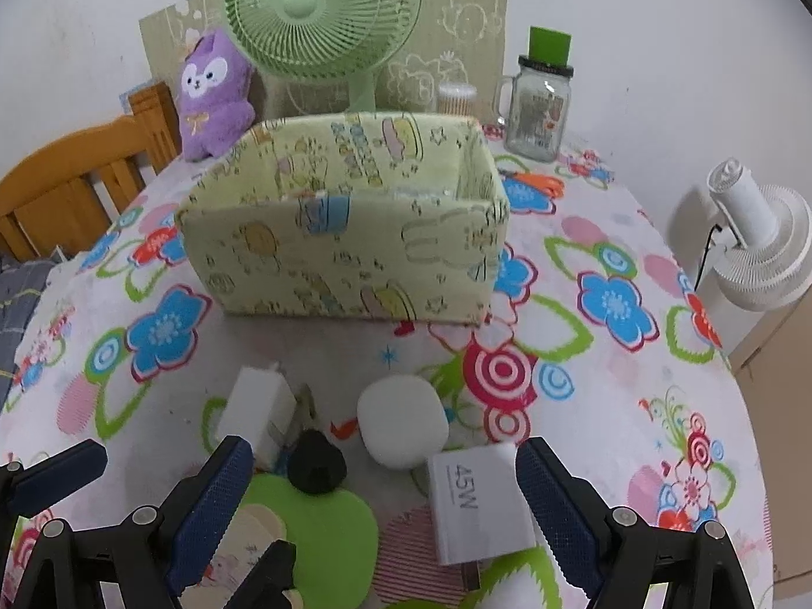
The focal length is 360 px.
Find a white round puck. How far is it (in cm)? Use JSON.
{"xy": [403, 421], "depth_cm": 18.7}
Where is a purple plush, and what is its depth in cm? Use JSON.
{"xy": [213, 92], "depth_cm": 37.9}
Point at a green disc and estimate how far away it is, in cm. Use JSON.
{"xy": [327, 544], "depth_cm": 15.8}
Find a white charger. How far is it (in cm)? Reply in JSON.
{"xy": [258, 410], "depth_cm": 17.3}
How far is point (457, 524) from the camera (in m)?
0.145
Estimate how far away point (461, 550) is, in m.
0.138
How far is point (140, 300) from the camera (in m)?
0.280
